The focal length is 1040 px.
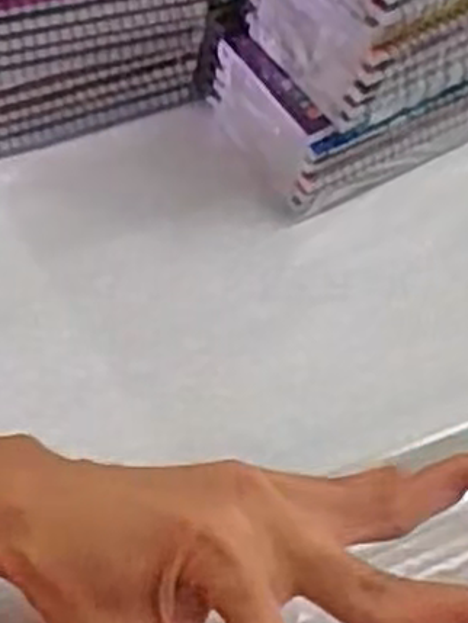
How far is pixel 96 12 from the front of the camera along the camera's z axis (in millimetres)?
503

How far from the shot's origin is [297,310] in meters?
0.531

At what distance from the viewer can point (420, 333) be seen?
0.527 m

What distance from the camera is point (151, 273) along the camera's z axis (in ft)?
1.754

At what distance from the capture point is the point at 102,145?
575mm

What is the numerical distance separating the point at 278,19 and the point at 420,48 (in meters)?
0.077

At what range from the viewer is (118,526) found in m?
0.296

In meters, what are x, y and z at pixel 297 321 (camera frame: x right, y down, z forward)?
(0.032, 0.005, 0.527)

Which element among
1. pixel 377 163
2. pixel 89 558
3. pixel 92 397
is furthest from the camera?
pixel 377 163

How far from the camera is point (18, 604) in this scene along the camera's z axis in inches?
16.45

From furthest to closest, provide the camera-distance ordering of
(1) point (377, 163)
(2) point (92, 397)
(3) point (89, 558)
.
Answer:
(1) point (377, 163) → (2) point (92, 397) → (3) point (89, 558)

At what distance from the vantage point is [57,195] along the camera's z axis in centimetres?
55.6

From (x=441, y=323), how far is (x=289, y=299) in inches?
3.03

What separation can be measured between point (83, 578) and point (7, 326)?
235mm

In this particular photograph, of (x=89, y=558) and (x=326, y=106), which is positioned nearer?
(x=89, y=558)

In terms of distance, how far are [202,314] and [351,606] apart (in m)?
0.252

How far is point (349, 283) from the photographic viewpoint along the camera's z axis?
0.543 metres

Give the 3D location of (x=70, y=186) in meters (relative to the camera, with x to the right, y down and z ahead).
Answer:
(-0.090, -0.069, 0.562)

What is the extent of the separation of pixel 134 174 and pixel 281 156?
0.274ft

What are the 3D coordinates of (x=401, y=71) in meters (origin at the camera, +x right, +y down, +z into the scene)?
(0.081, -0.116, 0.502)

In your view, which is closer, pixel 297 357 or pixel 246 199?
pixel 297 357

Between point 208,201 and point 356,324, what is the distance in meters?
0.107
